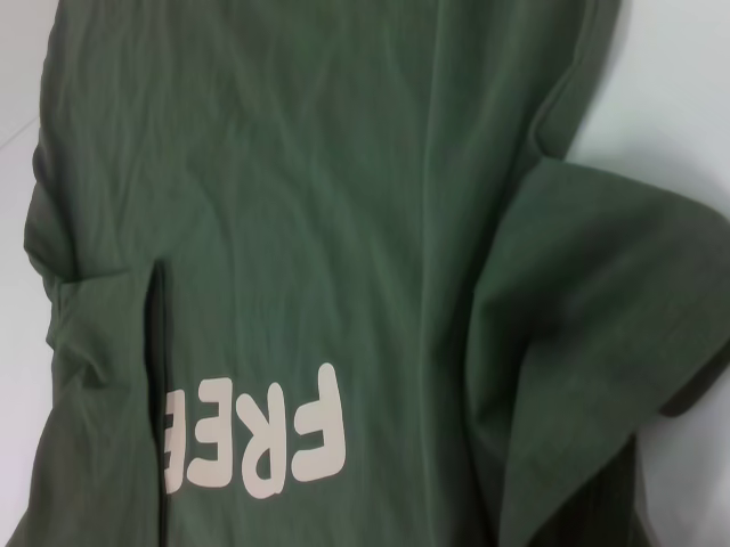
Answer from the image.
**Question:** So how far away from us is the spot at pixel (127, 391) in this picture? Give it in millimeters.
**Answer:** approximately 402 millimeters

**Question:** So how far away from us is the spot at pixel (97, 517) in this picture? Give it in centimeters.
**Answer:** approximately 39.7 centimeters

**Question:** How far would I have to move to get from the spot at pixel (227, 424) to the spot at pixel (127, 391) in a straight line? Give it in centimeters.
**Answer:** approximately 9.4 centimeters

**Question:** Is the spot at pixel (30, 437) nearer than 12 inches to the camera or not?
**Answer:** nope

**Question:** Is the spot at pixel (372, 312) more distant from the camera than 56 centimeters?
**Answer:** nope

